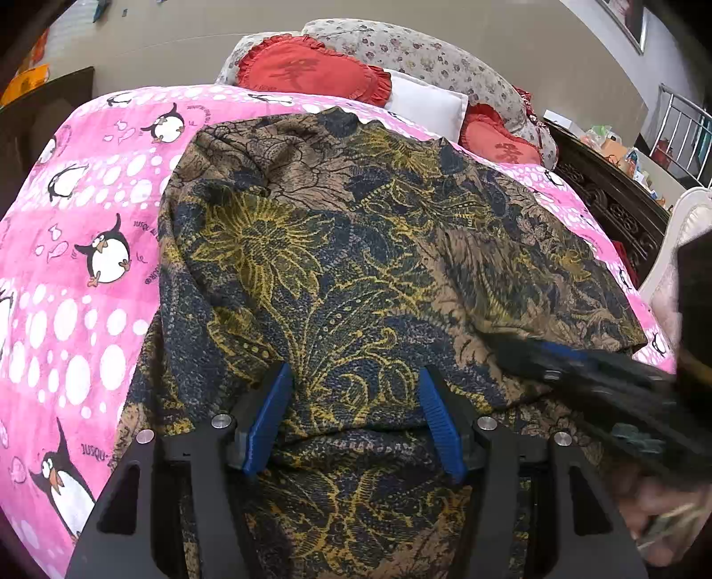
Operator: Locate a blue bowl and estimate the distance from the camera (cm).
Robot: I can't tell, because I don't see any blue bowl.
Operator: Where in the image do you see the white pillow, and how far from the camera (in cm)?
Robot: (427, 107), 62.3 centimetres
